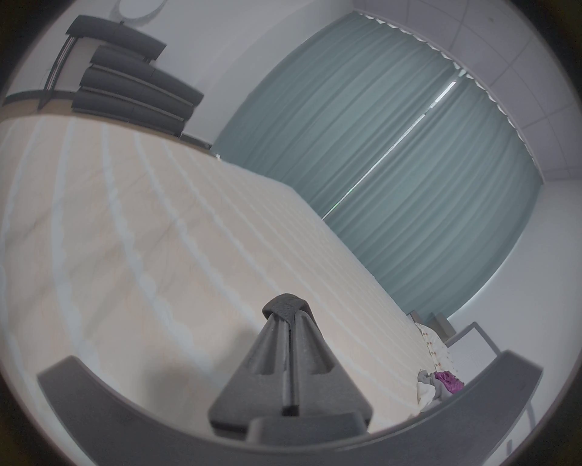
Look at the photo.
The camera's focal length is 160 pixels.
Give me the depth of the spot at pixel (257, 202). Measure in cm. Round it.
approximately 46 centimeters
I want to know how far the spot at pixel (205, 191) is from the camera. Measure in cm. Round it.
approximately 29 centimeters
Can you tell how far the spot at pixel (433, 191) is from the camera (cm)? Round it.
approximately 103 centimeters
What distance separates the spot at pixel (226, 269) from the camera (cm)? Round it.
approximately 20 centimeters
